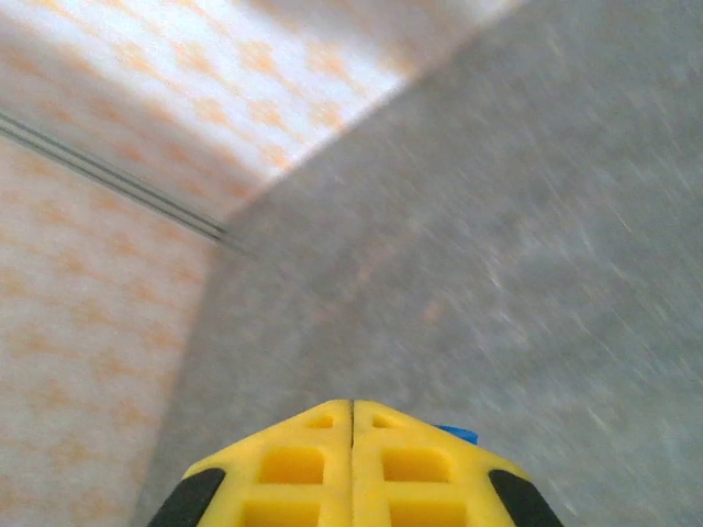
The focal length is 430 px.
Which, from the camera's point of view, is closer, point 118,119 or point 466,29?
point 466,29

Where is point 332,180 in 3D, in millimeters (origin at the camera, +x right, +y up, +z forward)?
(-33, 112, 607)

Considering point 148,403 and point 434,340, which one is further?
point 148,403

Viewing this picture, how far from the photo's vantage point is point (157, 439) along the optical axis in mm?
666

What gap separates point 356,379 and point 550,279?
191 mm

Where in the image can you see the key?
(459,435)

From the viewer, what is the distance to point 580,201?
300 millimetres

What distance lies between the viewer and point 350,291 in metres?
0.457

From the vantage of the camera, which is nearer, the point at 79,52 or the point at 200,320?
the point at 79,52

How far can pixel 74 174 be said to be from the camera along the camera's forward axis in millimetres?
794

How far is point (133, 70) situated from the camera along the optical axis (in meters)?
0.624

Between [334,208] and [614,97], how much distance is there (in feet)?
1.105

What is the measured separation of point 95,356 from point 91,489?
0.687 feet

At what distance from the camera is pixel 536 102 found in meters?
0.376

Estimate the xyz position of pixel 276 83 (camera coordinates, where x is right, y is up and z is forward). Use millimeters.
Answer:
(-114, 251, 610)

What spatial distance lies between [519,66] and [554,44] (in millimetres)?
35

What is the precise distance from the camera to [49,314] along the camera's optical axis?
27.86 inches

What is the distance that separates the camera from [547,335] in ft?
0.905
